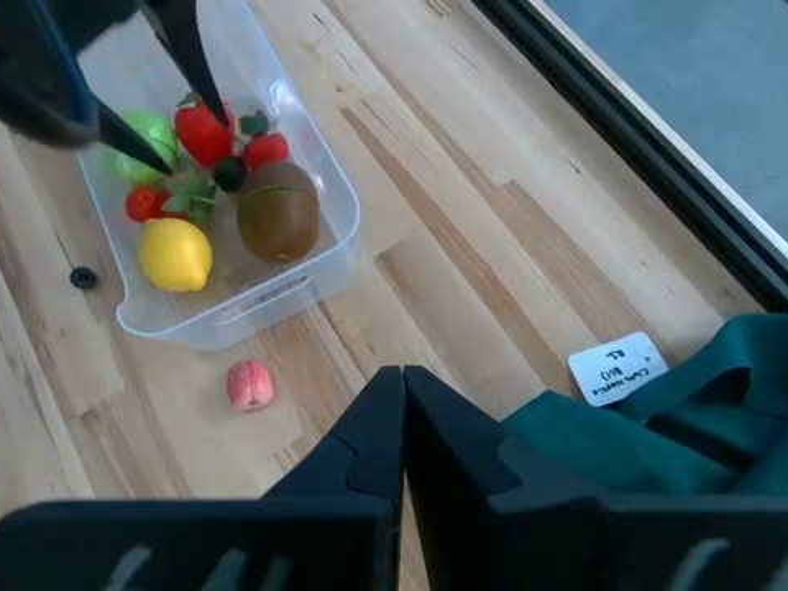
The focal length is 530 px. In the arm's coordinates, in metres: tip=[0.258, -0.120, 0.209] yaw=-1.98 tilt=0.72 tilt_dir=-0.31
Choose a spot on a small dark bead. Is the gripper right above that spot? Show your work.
Small dark bead: pixel (81, 278)
Going straight down, the gripper lands at: (400, 462)
Offset right in the picture ≈ -0.223 m
Offset up in the picture ≈ 0.125 m
Picture right, in the arm's axes = (cos(yaw), sin(yaw)) = (cos(-1.98), sin(-1.98)) = (-0.398, -0.917)
Picture up, in the arm's axes = (-sin(yaw), cos(yaw)) = (0.917, -0.398)
Move = offset right × picture right + offset up × picture up = -0.223 × (-0.398, -0.917) + 0.125 × (0.917, -0.398) = (0.203, 0.155) m
Goal = tip + move = (0.258, -0.120) + (0.203, 0.155) = (0.461, 0.035) m
Length of the move = √(0.203² + 0.155²) = 0.255 m
Lined up (within 0.02 m)? 0.255 ≥ 0.02, so no
